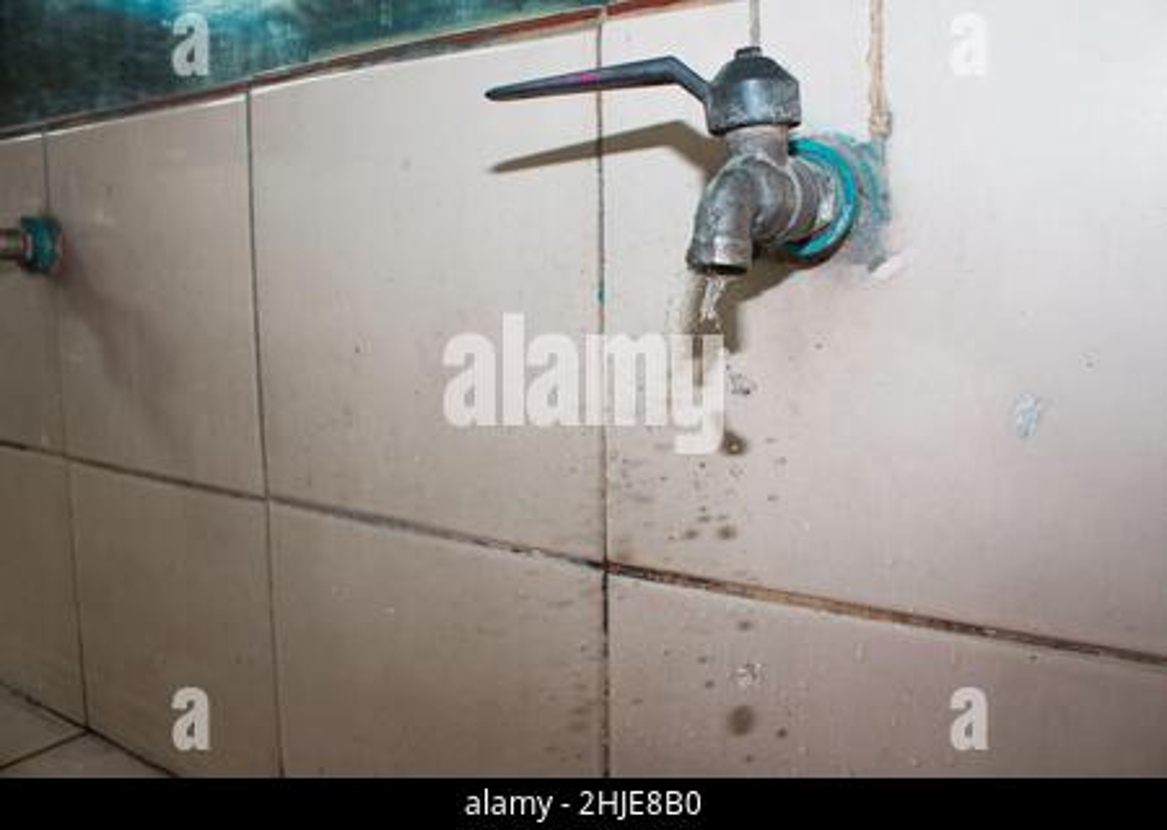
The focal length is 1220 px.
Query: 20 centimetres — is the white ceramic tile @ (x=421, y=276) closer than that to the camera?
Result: No
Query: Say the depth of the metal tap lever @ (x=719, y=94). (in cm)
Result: 40.7 centimetres
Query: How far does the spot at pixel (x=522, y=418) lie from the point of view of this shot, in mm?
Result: 526 millimetres
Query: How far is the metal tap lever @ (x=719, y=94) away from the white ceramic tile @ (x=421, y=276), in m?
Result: 0.189 metres
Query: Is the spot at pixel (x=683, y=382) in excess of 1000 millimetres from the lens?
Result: No
